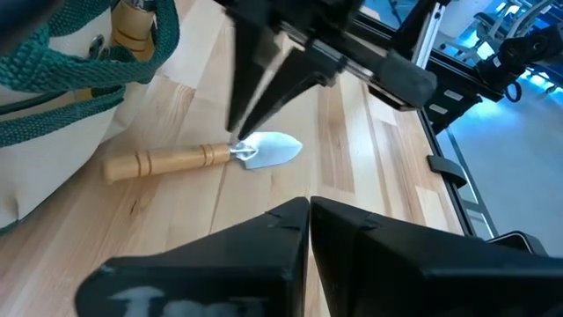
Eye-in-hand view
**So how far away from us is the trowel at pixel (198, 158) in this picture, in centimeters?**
about 23 centimeters

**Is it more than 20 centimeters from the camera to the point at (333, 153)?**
yes

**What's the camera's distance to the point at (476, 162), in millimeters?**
about 2228 millimeters

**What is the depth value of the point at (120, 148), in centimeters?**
about 22 centimeters

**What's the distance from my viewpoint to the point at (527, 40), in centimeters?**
about 54 centimeters

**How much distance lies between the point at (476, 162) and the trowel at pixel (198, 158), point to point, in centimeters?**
about 256 centimeters

